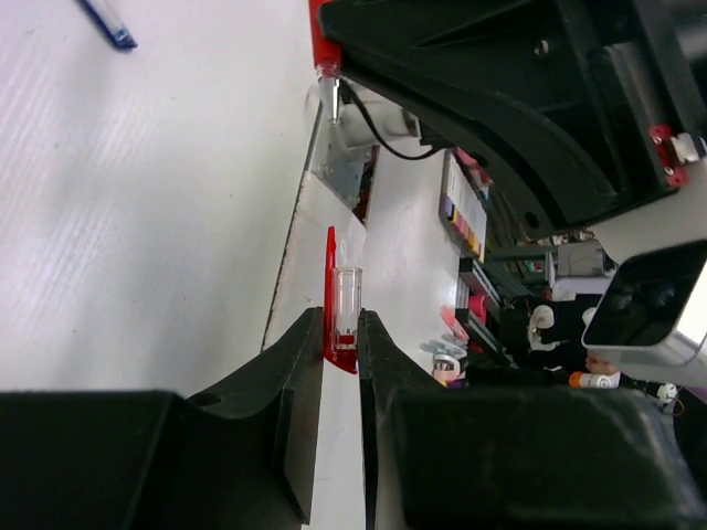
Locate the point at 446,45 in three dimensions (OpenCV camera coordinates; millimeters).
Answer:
(32, -79, 155)

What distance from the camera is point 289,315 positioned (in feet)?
1.31

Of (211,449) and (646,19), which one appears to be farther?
(646,19)

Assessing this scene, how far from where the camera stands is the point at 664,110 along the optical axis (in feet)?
0.44

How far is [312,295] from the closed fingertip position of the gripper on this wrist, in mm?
285

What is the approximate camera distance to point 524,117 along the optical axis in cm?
14.4

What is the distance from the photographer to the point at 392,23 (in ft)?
0.51

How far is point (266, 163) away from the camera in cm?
38.4

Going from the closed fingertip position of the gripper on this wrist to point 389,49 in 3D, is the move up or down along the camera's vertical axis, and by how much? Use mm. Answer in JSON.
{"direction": "up", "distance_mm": 96}

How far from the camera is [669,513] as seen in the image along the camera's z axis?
2.9 centimetres

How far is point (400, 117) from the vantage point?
0.45 metres

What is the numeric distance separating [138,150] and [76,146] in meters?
0.04

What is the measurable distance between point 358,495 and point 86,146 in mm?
445

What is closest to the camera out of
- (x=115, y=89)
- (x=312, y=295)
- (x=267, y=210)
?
(x=115, y=89)

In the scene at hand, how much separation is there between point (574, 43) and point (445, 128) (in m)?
0.05

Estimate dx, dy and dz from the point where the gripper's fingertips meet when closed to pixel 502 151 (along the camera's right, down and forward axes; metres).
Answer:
(0.062, -0.062, 0.016)

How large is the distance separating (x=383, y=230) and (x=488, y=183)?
1.395 feet

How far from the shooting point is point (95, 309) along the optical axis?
0.25 metres

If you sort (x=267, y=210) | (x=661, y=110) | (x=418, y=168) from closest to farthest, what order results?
1. (x=661, y=110)
2. (x=267, y=210)
3. (x=418, y=168)

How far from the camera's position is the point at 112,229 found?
0.26 meters

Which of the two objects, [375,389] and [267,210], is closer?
[375,389]

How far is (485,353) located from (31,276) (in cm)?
97.1

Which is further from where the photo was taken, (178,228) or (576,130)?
(178,228)

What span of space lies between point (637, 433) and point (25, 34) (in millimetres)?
302

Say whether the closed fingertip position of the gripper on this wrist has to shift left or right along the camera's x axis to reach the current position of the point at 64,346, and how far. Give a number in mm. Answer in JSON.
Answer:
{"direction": "left", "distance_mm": 153}

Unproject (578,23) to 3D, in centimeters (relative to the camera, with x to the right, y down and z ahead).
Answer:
(7.3, -8.0, 14.2)

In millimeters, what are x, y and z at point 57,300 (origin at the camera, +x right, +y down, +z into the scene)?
(-162, 19, 232)
